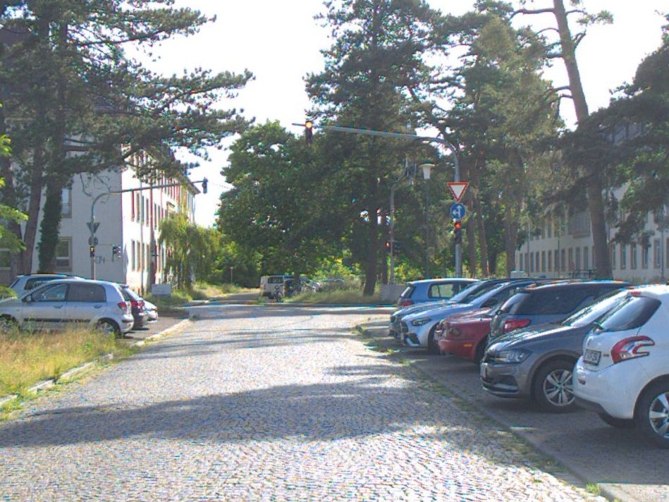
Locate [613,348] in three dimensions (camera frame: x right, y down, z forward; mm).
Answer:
(2683, 897, 10989)

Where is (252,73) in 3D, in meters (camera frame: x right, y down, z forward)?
(-3.64, -7.41, 50.07)

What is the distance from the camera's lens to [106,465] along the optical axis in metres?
9.18

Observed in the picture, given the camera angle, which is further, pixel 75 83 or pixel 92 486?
pixel 75 83

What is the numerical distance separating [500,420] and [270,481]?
525cm

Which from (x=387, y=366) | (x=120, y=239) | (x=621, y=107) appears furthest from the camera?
(x=120, y=239)

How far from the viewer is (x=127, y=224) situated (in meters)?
79.7

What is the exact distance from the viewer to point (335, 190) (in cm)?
7180

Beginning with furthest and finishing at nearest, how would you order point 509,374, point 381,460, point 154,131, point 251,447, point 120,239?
point 120,239 > point 154,131 > point 509,374 > point 251,447 > point 381,460

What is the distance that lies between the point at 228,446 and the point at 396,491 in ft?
8.52

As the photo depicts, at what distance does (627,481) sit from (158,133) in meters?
38.0

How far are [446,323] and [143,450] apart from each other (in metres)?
10.2

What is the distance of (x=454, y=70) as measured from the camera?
68.8 metres

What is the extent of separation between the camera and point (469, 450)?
34.3 ft

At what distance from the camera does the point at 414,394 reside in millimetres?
15460

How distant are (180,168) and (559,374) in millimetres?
33889

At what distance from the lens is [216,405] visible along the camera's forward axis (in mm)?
13649

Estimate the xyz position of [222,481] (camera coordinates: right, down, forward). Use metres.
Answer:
(-0.83, 1.64, 8.41)

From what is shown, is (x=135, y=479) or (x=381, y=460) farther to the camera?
(x=381, y=460)

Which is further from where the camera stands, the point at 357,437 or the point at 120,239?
the point at 120,239

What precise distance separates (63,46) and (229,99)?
364 inches

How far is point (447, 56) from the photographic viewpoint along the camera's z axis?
68309 millimetres

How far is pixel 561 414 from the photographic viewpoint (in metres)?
13.3
